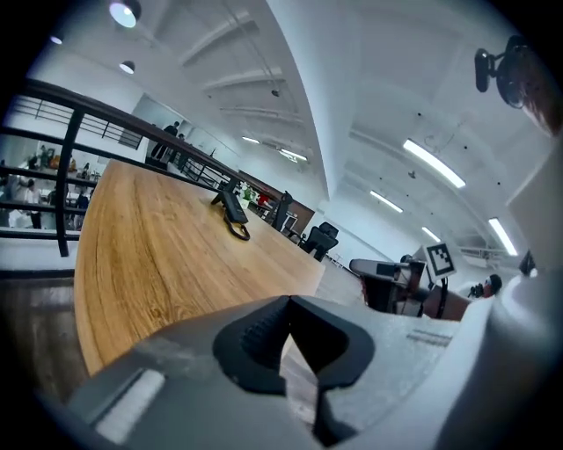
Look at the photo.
what is distance of the telephone to the camera
In metres, please. Leave out the unit.
Answer:
0.63
In this image, is the spot at pixel (378, 214) over 3.2 metres away from the camera? Answer yes or no.
Answer:
Yes.
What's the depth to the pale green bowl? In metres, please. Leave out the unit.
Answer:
Not in frame.
